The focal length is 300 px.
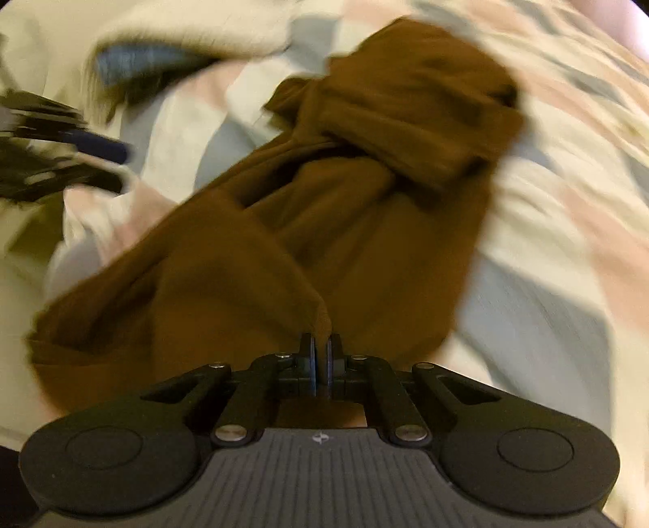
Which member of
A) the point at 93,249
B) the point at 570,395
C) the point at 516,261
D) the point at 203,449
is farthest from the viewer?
the point at 93,249

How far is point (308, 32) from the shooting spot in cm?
32.9

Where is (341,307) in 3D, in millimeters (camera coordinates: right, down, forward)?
(9, 17, 164)

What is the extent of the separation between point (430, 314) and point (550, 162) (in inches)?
8.00

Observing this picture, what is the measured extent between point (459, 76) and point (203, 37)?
0.330 meters

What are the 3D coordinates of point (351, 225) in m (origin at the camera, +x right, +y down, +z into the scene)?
(0.016, -0.031, 0.182)

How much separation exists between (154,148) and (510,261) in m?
0.391

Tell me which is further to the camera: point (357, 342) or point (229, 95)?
point (229, 95)

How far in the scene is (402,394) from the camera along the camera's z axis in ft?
0.234

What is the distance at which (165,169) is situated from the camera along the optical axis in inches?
11.32

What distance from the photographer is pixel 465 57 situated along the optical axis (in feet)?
0.609

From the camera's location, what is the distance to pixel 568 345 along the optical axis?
0.454 feet

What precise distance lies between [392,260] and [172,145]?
0.290m

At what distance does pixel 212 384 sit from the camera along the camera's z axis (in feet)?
0.245

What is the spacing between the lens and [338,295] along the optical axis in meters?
0.168

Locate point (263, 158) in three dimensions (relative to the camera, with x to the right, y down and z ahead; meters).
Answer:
(-0.044, -0.084, 0.202)

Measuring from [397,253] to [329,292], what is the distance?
0.047m

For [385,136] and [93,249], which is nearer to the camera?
[385,136]

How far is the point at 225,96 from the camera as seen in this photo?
30.5 centimetres

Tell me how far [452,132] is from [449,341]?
148 millimetres

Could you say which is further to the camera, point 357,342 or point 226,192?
point 226,192

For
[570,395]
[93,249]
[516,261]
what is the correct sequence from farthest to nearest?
[93,249] → [516,261] → [570,395]

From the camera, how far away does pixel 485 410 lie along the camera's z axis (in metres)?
0.060
